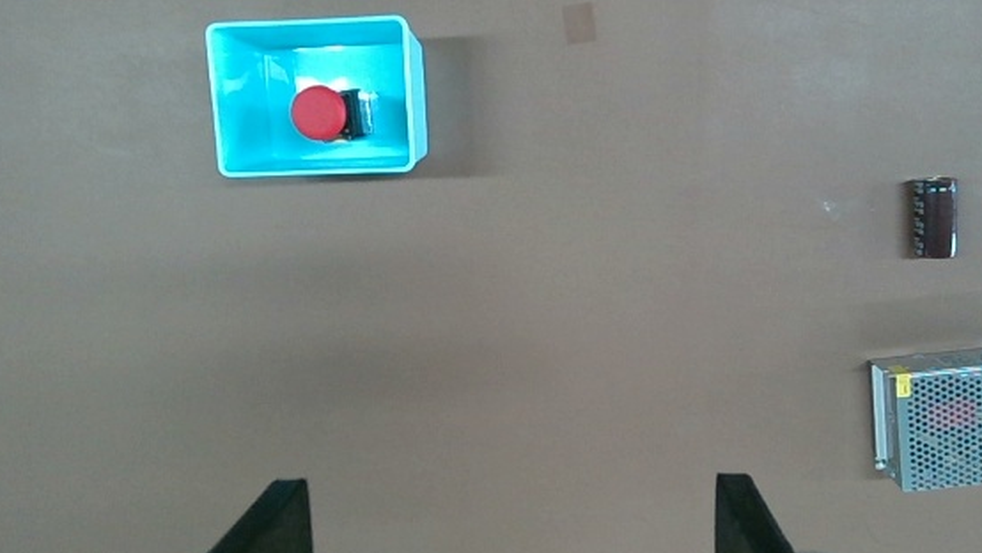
From the jaws, how far left or right is the box at (x=238, y=147)?
23.1 cm to the left
What is the current distance between the fingertips and the button at (x=318, y=114)?
37.9 cm
Where does the box at (x=238, y=147) lie vertically with respect to the gripper's line of approach, according to the wrist camera?
9.5 cm up
